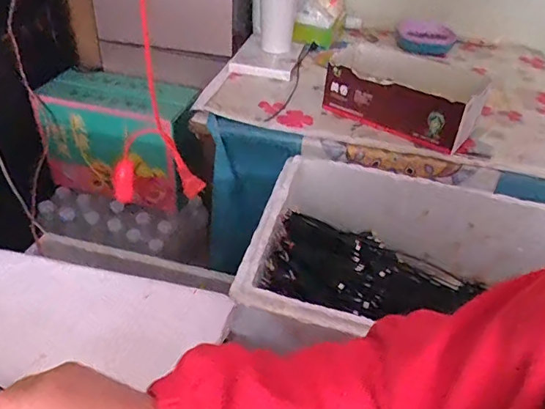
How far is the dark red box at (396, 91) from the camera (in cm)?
87.6
